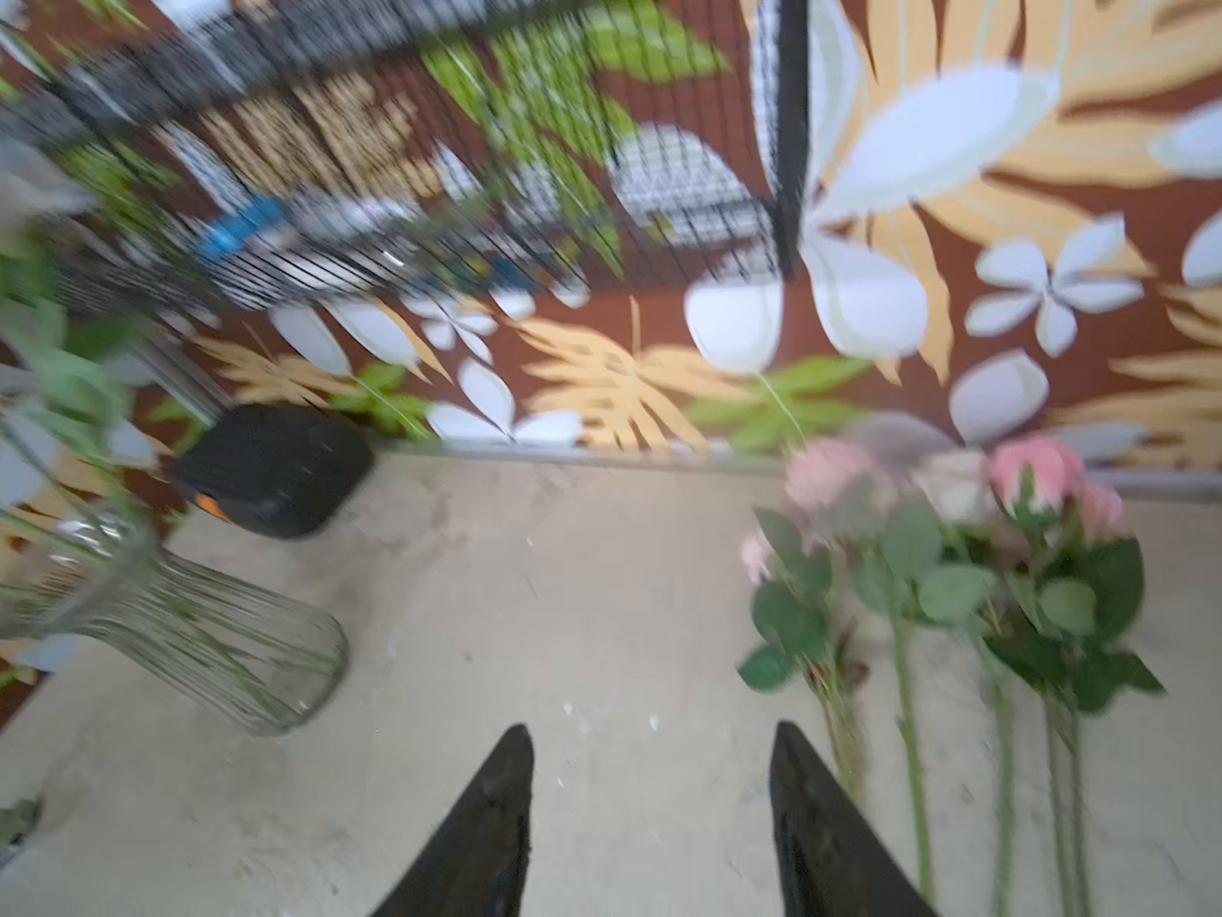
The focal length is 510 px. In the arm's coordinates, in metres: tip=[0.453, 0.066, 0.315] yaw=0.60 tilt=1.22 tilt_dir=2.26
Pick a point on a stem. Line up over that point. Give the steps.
Stem: pixel (901, 622)
Spot straight below the gripper: (764, 902)
Gap right in the picture ~ 0.126 m
Gap up in the picture ~ 0.155 m
Picture right, in the arm's axes = (cos(yaw), sin(yaw)) = (cos(0.60), sin(0.60)) = (0.825, 0.565)
Picture up, in the arm's axes = (-sin(yaw), cos(yaw)) = (-0.565, 0.825)
Move = gap right * picture right + gap up * picture up = 0.126 * (0.825, 0.565) + 0.155 * (-0.565, 0.825) = (0.016, 0.199) m
Goal = tip + move = (0.453, 0.066) + (0.016, 0.199) = (0.469, 0.265) m
Length of the move = sqrt(0.016**2 + 0.199**2) = 0.200 m
Lined up before the move (within 0.02 m)? 0.200 >= 0.02, so no
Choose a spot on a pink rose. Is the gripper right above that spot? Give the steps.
Pink rose: pixel (829, 463)
Spot straight below the gripper: (764, 902)
Gap right in the picture ~ 0.087 m
Gap up in the picture ~ 0.224 m
Picture right, in the arm's axes = (cos(yaw), sin(yaw)) = (cos(0.60), sin(0.60)) = (0.825, 0.565)
Picture up, in the arm's axes = (-sin(yaw), cos(yaw)) = (-0.565, 0.825)
Move = gap right * picture right + gap up * picture up = 0.087 * (0.825, 0.565) + 0.224 * (-0.565, 0.825) = (-0.055, 0.234) m
Goal = tip + move = (0.453, 0.066) + (-0.055, 0.234) = (0.398, 0.300) m
Length of the move = sqrt((-0.055)**2 + 0.234**2) = 0.240 m
Lined up (within 0.02 m)? 0.240 >= 0.02, so no
